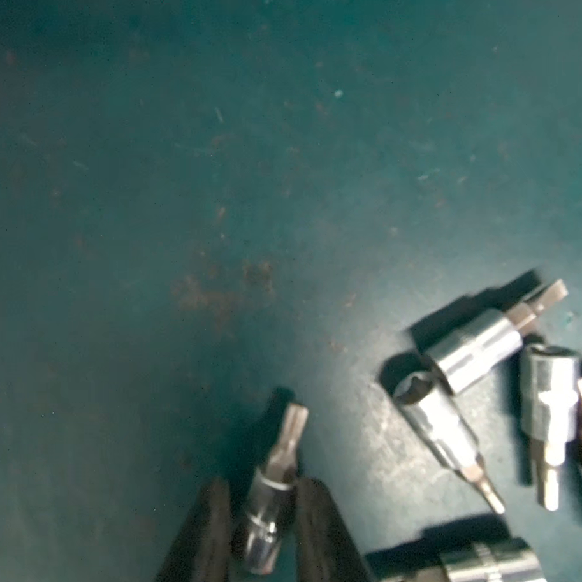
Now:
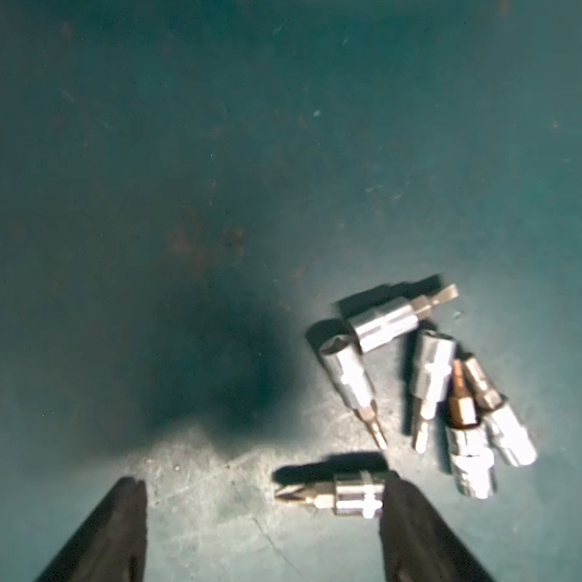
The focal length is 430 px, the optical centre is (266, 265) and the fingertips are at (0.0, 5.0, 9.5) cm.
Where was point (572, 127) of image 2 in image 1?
out of view
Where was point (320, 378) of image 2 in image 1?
[401, 431]
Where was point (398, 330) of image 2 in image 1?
[497, 356]
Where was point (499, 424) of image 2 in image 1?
out of view
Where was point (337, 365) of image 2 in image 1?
[423, 417]
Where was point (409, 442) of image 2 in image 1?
[533, 497]
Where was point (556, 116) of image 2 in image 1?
out of view
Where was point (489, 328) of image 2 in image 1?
out of view
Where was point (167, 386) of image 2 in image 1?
[206, 474]
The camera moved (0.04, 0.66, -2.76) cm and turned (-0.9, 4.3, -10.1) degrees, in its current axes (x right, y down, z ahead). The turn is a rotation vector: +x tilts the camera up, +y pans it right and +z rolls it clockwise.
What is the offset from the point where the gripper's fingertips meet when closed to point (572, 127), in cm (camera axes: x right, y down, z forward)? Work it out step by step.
Same point in image 1: out of view, so can't triangulate
Estimated depth ≈ 12.7 cm
Right of the camera ≈ 9.1 cm
Down from the camera ≈ -3.8 cm
From the fingertips = (right, down, depth) - fingertips = (9.1, -3.8, 12.7) - (0.0, 5.0, 9.5) = (9.1, -8.8, 3.2) cm
Is that point where the fingertips would close? no
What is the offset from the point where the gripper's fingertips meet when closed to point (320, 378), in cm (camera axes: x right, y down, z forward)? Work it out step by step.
Same point in image 1: (401, 431)
Lens distortion: small
Corrected for the turn = (401, 431) rotated by (0.9, -4.3, 10.1) degrees = (336, 438)
Disparity in y = 438 - 378 = 60 px
Pixels from centre = 438 - 265 = 173 px
Depth = (focal length · move down - pixels from centre · move ahead) / disparity = (430 · 0.66 - 173 · (-2.76)) / 60 = (283.8 - (-477.48)) / 60 = 761.28 / 60 = 12.7 cm
Right of the camera ≈ 1.6 cm
Down from the camera ≈ 3.1 cm
From the fingertips = (right, down, depth) - fingertips = (1.6, 3.1, 12.7) - (0.0, 5.0, 9.5) = (1.6, -1.9, 3.2) cm
Is that point where the fingertips would close? no
